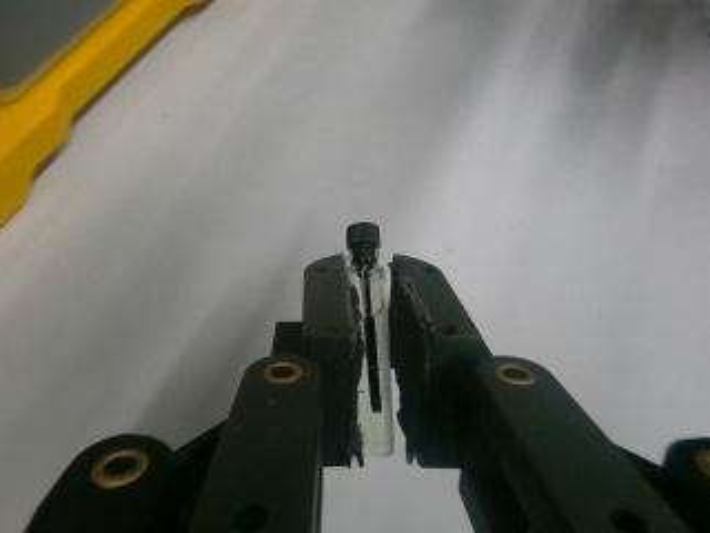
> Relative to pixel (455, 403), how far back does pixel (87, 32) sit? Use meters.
0.095
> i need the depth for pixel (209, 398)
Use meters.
0.149
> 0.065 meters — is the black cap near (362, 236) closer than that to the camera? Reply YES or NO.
NO
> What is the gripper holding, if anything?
It appears to be holding a small clear vial with a black cap.
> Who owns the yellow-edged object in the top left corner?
I can't tell from the photo who owns it.
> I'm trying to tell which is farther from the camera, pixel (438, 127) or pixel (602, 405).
pixel (438, 127)
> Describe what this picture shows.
A black two-fingered gripper has a small clear vial with a black cap between its jaws, over a pale grey-white surface, with part of a yellow-edged grey object in the top left corner.
